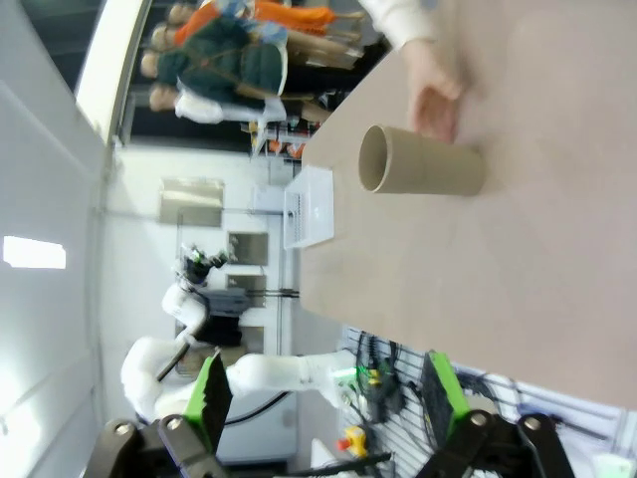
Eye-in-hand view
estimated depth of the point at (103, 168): 355.0cm
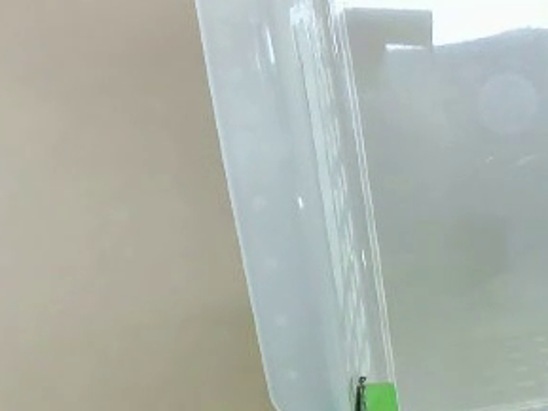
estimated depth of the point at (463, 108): 19.6cm
